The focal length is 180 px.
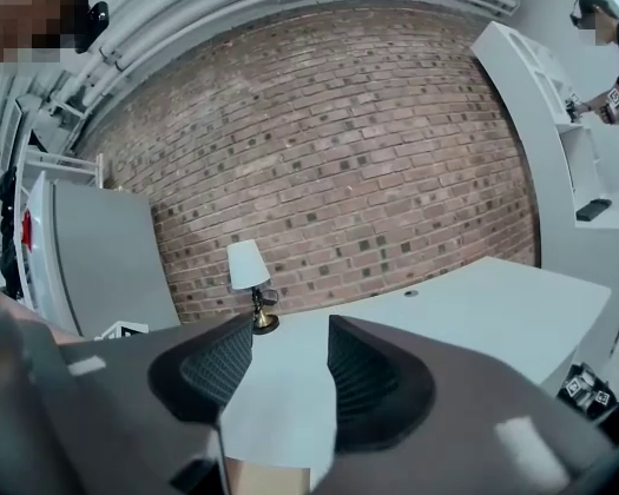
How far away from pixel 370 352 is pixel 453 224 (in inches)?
35.30

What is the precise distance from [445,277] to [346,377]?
0.820 meters

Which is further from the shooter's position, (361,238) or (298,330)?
(361,238)

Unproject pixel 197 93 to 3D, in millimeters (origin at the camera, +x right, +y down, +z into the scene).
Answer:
(-606, -842, 658)

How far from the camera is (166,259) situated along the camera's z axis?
0.804 metres

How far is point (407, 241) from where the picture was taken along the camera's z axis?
724 mm

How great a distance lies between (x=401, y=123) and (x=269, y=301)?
96.8 centimetres

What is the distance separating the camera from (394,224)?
0.718m

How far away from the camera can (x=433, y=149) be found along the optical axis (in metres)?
0.658

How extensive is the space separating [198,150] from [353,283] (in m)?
0.970

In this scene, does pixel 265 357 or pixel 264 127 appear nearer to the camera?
pixel 265 357

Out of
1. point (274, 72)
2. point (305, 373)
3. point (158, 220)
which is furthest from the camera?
point (158, 220)

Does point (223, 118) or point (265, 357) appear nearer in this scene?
point (265, 357)

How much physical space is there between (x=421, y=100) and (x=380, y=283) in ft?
2.885

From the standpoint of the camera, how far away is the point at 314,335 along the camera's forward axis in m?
0.598

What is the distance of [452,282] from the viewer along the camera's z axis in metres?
0.627

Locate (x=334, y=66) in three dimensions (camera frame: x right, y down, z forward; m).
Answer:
(0.145, -0.864, 0.615)

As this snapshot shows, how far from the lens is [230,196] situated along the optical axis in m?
0.736

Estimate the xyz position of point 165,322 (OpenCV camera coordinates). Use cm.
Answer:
(-67.7, 38.2, 68.2)

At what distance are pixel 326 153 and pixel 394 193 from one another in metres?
0.333

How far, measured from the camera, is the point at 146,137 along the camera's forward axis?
2.318 feet

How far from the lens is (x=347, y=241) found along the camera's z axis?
0.738m

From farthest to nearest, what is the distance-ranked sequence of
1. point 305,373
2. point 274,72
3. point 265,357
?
point 274,72, point 265,357, point 305,373
